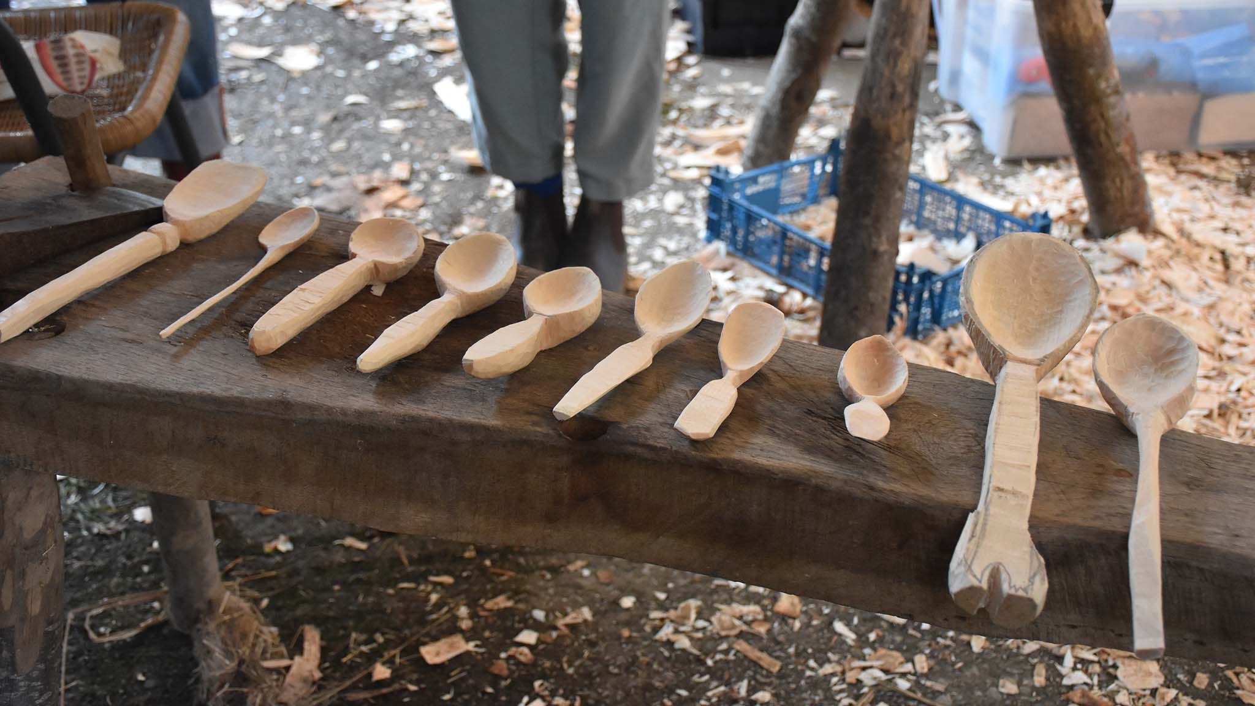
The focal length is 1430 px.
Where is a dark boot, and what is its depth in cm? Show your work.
Position in the image: (599, 241)
Edges: (590, 198), (610, 290)
Apparent span = sqrt((610 - 590)^2 + (290 - 198)^2) = 94 px
Real span: about 13.2 cm
Distance from the camera = focal length * real span / apparent span = 1430 * 13.2 / 94 = 200.8 cm
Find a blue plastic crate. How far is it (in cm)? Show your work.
Position in the image: (809, 257)
Edges: (709, 206), (1048, 231)
Apparent span = sqrt((1048 - 709)^2 + (231 - 206)^2) = 340 px
Real span: about 54.7 cm
Distance from the camera = focal length * real span / apparent span = 1430 * 54.7 / 340 = 230.1 cm
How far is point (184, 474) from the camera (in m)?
1.203
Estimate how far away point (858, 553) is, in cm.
113.5
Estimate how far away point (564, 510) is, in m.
1.171
